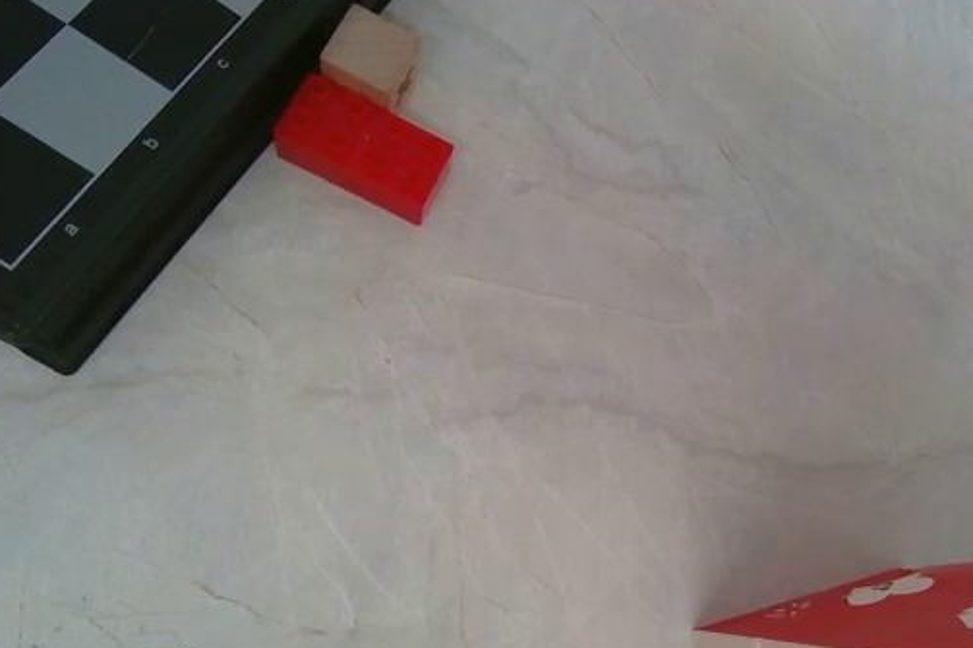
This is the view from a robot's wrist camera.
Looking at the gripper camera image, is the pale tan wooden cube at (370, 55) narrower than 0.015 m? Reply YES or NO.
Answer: NO
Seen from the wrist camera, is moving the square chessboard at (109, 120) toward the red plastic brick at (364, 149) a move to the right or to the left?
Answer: right
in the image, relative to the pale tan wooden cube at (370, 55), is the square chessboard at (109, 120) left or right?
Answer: left
